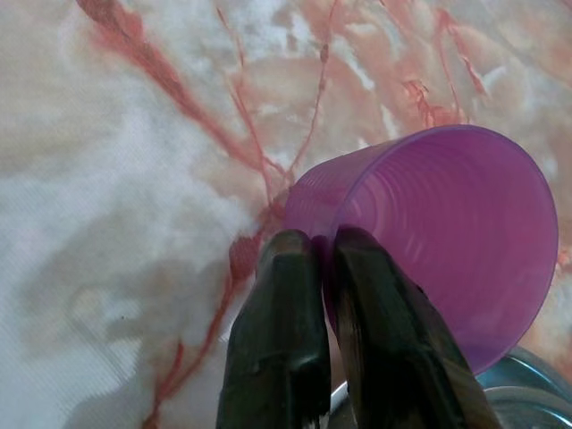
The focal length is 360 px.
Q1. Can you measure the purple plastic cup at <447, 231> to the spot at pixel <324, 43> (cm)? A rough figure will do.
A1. About 13 centimetres

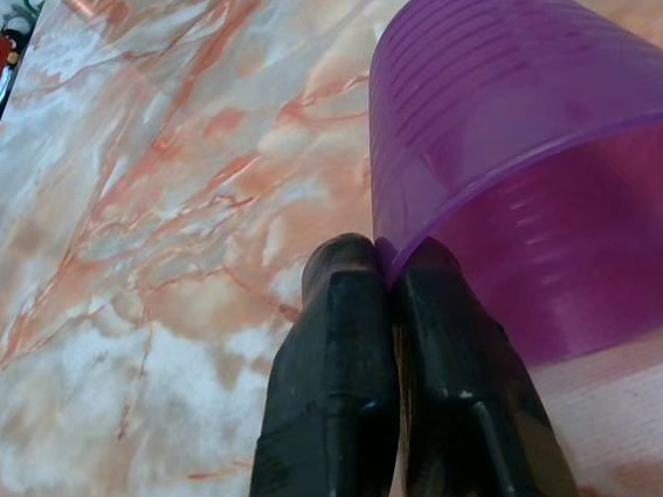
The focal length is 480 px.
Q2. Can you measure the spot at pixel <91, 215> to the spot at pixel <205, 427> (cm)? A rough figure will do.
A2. About 17 centimetres

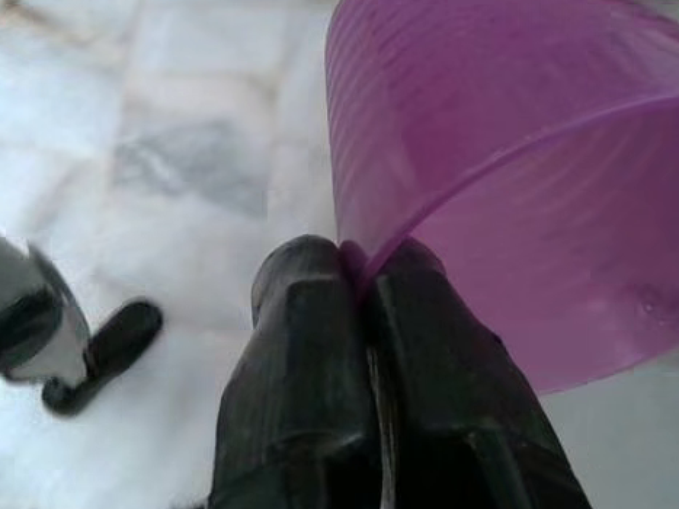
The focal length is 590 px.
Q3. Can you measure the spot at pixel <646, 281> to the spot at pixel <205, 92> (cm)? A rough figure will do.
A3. About 90 centimetres

